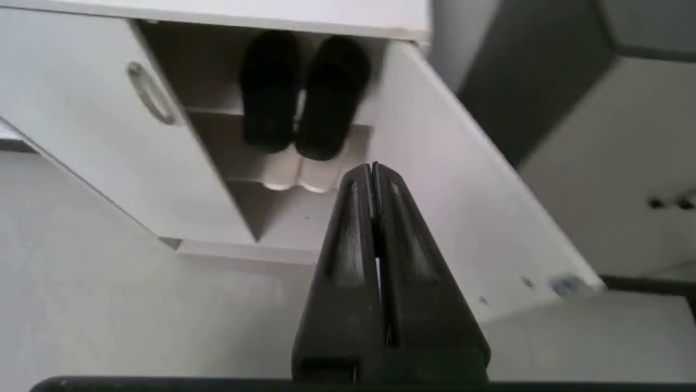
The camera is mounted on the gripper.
The distance between the lens and point column 213, row 371 is 81.5 centimetres.
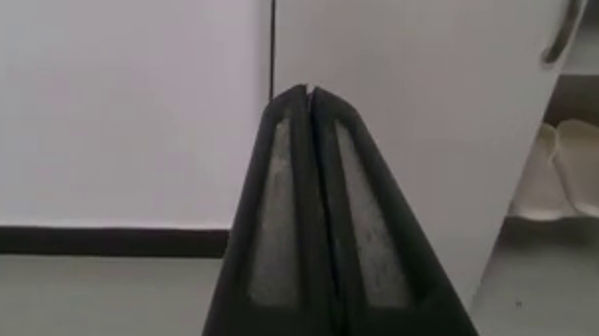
The distance between the lens and the handle at pixel column 572, row 6 is 44.9 centimetres.
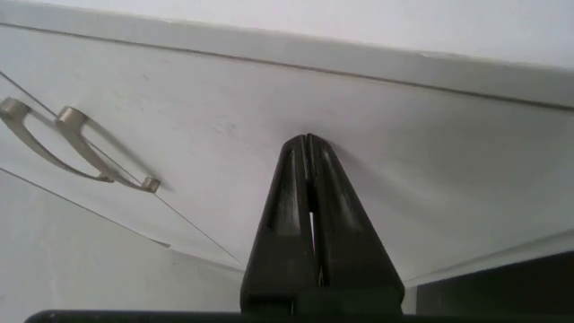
The distance between the lens and point column 145, row 248 is 90.7 centimetres.
